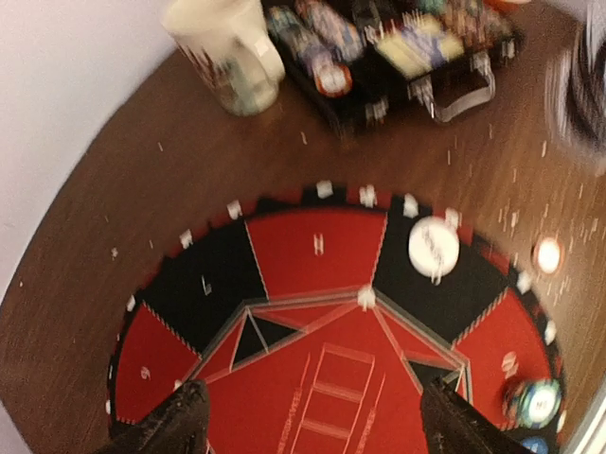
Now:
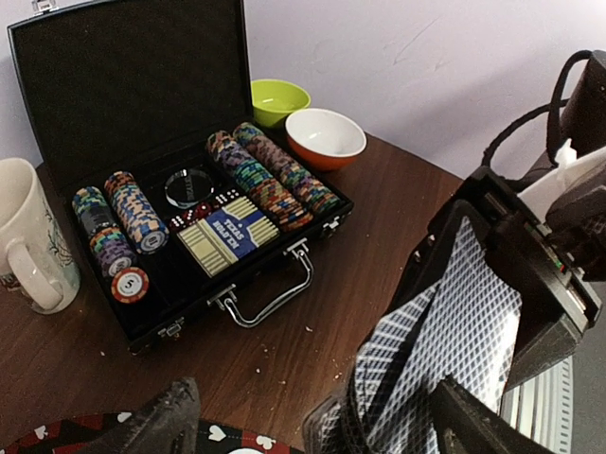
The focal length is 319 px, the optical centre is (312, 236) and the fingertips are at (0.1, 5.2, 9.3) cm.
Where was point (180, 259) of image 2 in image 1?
[379, 66]
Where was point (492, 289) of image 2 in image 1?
out of view
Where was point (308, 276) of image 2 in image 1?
[490, 91]
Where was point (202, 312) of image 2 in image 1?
[401, 106]
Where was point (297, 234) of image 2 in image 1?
[481, 54]
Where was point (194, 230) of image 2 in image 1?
[389, 46]
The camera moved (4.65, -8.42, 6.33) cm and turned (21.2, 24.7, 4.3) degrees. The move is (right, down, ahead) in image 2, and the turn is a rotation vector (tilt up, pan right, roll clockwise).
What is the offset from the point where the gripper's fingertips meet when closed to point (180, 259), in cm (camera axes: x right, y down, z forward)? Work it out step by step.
Same point in image 1: (379, 66)
Lens distortion: too large to triangulate
Depth by eye ~ 30.6 cm
Right of the camera ~ -13.4 cm
Down from the camera ~ 2.4 cm
From the fingertips = (right, down, depth) - fingertips = (-13.4, 2.4, 30.6) - (0.1, 5.2, 9.3) = (-13.5, -2.8, 21.3) cm
Would the fingertips close on that exact spot? no
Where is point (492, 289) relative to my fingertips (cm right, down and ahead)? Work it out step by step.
Same point in image 1: out of view, so can't triangulate
Depth by eye ~ 9.8 cm
Right of the camera ~ 6.3 cm
Down from the camera ~ 1.9 cm
From the fingertips = (right, down, depth) - fingertips = (6.3, 1.9, 9.8) - (0.1, 5.2, 9.3) = (6.2, -3.3, 0.5) cm
Would the fingertips close on that exact spot? no
